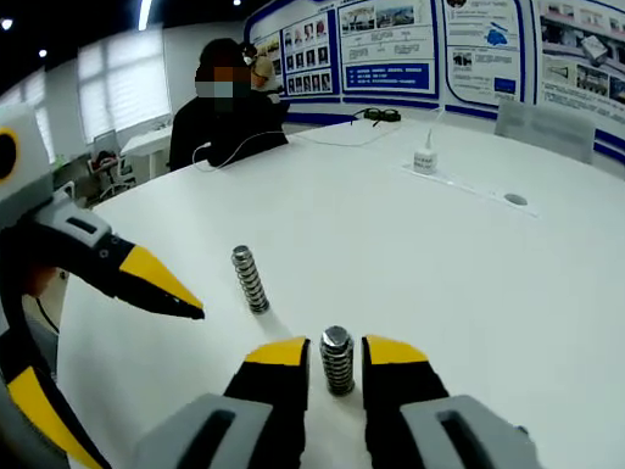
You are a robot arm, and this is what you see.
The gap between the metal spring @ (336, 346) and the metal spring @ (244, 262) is 3.2 in.
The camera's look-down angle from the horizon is 33 degrees.
